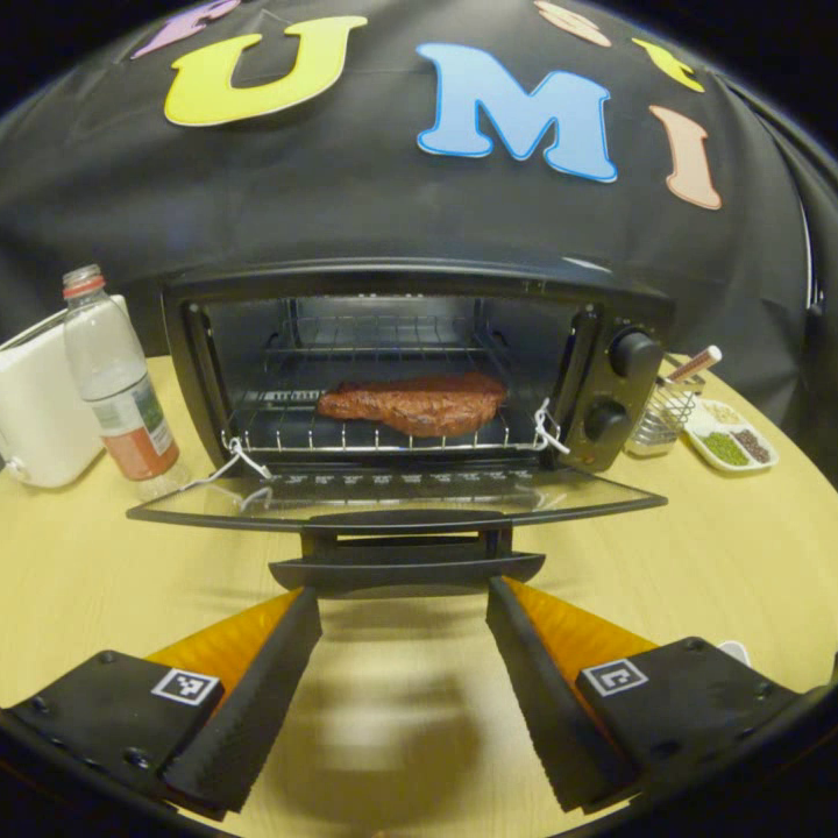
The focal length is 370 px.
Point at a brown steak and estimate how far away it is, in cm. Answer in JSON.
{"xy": [433, 405], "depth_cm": 32.5}
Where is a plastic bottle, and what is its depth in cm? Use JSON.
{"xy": [103, 347], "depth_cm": 20.4}
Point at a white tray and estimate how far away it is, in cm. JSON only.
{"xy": [702, 423], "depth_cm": 36.3}
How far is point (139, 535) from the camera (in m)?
0.260
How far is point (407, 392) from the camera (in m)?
0.336
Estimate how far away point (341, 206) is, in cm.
44.1
